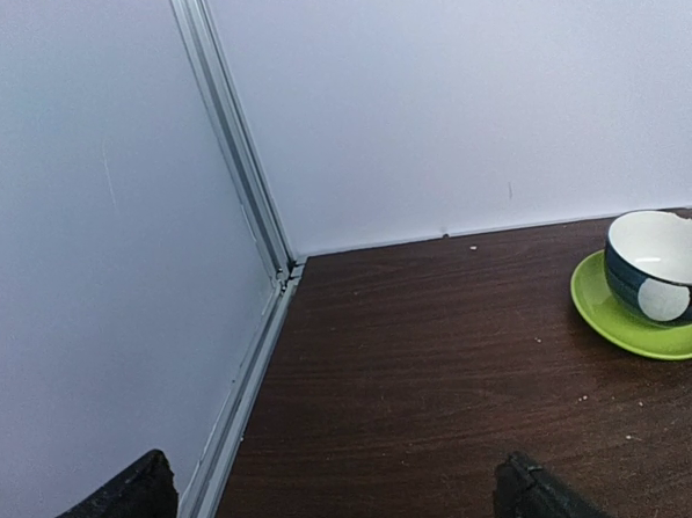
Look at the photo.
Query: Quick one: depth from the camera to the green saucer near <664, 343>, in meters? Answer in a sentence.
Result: In this image, the depth of the green saucer near <664, 343> is roughly 0.224 metres.
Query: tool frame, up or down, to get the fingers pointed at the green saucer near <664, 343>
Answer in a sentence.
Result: In the gripper's frame, the vertical direction toward the green saucer near <664, 343> is down.
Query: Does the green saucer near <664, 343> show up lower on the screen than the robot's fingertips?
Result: No.
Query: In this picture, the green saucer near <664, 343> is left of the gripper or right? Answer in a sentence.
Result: The lateral correction needed for the green saucer near <664, 343> is to the right.
